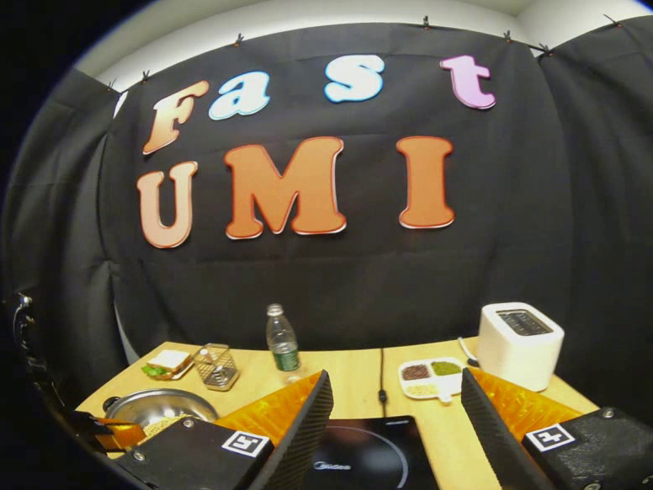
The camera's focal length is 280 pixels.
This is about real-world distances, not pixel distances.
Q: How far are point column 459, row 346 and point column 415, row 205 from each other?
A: The distance is about 48.2 centimeters.
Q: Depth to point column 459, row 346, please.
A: Close to 63.6 centimeters.
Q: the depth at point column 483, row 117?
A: I'd estimate 68.6 centimeters.
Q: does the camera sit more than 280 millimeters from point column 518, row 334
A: Yes.
